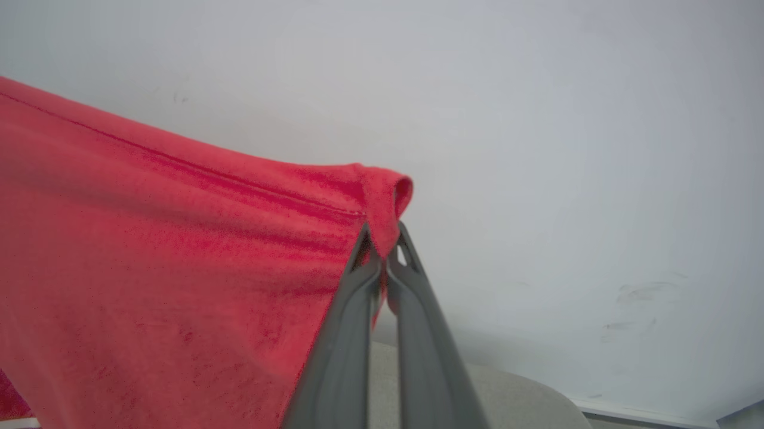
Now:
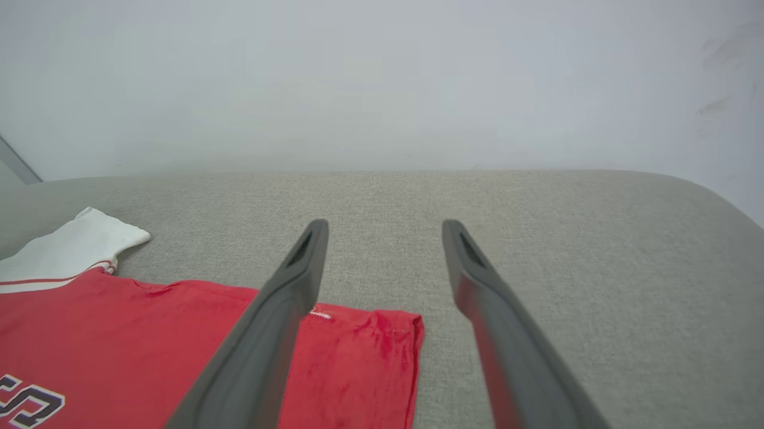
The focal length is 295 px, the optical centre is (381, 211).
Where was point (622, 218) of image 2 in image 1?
out of view
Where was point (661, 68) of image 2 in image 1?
[569, 280]
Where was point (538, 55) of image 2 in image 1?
[473, 249]
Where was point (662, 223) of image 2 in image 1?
out of view
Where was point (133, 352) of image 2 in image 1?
out of view
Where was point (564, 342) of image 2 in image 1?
out of view
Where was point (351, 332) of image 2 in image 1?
out of view
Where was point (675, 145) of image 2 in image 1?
[571, 329]
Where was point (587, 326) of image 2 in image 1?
out of view
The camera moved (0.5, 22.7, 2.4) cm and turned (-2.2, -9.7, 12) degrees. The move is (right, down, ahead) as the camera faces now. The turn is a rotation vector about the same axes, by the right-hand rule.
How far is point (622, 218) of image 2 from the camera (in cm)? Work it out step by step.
Same point in image 1: out of view, so can't triangulate
Depth ~ 27.9 cm
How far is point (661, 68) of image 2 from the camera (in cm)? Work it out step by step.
Same point in image 1: (569, 280)
Lens distortion: too large to triangulate
Depth ~ 40.4 cm
